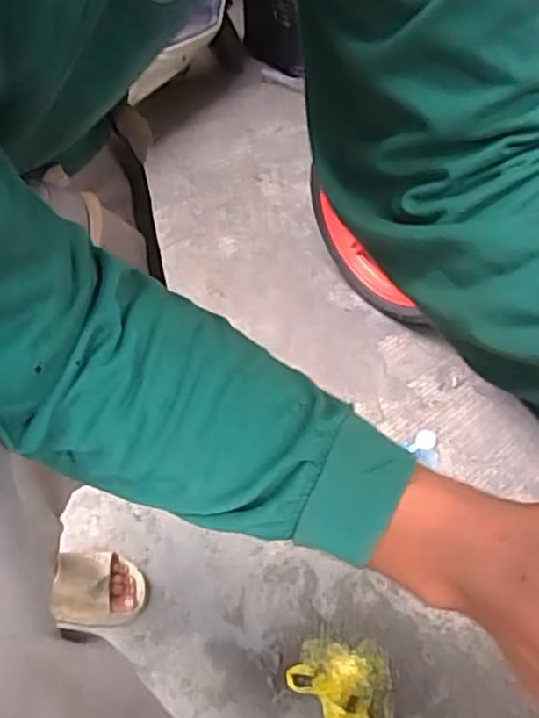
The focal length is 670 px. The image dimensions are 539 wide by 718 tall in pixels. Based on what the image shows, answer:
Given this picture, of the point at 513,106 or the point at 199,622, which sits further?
the point at 199,622

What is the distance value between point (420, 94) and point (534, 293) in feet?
0.330

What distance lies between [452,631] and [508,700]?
14.0 cm

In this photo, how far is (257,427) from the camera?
30.2 centimetres

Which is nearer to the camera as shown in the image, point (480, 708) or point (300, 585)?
point (480, 708)

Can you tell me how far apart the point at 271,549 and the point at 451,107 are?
44.04 inches

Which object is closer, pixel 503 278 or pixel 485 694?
pixel 503 278

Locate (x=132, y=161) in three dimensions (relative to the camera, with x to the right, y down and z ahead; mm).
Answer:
(-122, -177, 603)

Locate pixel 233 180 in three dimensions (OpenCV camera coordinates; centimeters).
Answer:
(-11.4, -57.7, 216.9)

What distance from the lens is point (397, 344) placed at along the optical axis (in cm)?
172.8

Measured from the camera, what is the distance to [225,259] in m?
1.924

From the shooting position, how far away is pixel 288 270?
74.97 inches

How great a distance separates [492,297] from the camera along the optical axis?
0.971ft

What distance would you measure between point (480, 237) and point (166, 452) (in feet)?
0.572

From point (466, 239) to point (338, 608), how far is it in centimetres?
105.9

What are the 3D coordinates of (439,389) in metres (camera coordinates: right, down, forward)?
(0.420, 0.075, 1.642)

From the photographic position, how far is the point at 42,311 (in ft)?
0.921

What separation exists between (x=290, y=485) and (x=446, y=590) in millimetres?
79

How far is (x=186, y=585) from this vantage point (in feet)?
4.065

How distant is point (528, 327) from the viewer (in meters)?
0.282

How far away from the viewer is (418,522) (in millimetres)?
291

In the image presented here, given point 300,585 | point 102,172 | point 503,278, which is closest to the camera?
point 503,278

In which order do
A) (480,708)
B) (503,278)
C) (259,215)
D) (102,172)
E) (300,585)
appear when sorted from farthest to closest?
(259,215) → (300,585) → (480,708) → (102,172) → (503,278)
